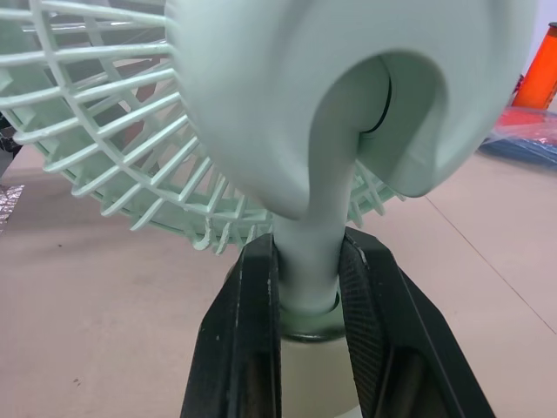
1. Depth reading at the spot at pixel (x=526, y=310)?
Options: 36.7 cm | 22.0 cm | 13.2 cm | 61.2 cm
22.0 cm
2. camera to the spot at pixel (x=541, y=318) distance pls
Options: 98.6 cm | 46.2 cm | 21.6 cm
21.6 cm
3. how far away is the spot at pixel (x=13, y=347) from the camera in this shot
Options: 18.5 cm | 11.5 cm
18.5 cm
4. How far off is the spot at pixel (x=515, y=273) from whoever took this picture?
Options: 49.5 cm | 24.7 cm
24.7 cm
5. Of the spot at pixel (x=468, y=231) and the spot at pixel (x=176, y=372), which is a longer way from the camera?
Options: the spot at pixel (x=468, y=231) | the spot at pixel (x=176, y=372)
the spot at pixel (x=468, y=231)
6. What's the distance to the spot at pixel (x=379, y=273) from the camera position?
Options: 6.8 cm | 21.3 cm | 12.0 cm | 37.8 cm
6.8 cm
